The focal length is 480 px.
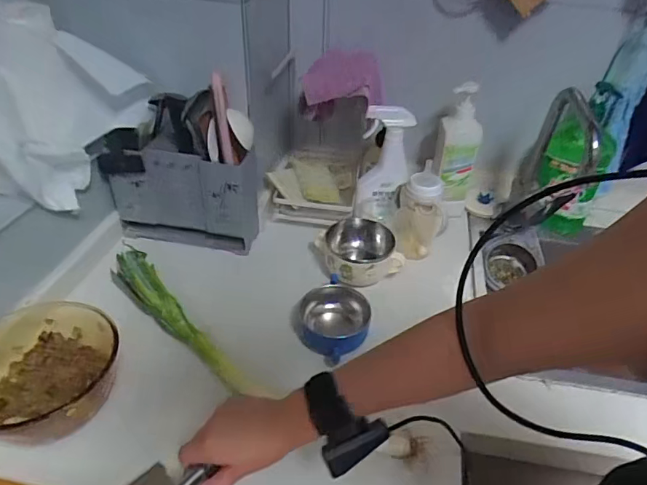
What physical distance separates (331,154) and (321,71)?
0.188 m

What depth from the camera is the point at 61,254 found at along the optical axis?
0.833 metres

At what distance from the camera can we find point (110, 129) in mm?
816

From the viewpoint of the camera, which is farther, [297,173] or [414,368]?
[297,173]

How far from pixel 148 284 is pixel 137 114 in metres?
0.278

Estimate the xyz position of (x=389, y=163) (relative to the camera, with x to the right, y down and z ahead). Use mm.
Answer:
(129, -152, 921)

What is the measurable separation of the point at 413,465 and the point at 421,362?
0.724ft

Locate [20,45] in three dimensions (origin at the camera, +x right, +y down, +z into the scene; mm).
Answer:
(-432, -282, 719)

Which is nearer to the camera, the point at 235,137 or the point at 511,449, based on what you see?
the point at 511,449

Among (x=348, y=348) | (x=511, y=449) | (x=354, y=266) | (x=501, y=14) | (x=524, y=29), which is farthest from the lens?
(x=501, y=14)

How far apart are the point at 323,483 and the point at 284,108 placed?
0.834m

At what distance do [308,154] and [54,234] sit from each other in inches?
20.97

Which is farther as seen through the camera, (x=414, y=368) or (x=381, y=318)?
(x=381, y=318)

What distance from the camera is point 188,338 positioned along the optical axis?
72.7 cm

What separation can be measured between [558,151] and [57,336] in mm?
895

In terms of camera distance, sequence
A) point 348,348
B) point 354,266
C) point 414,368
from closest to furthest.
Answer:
point 414,368, point 348,348, point 354,266

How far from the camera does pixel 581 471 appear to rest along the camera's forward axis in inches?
23.90

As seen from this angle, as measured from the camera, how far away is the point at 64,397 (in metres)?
0.629

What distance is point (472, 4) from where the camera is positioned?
0.913 meters

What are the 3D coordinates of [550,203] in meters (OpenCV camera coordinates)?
(0.447, -0.077, 0.922)

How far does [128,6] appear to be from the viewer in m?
0.839

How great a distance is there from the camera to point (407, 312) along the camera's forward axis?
3.197 ft

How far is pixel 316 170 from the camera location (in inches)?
41.67
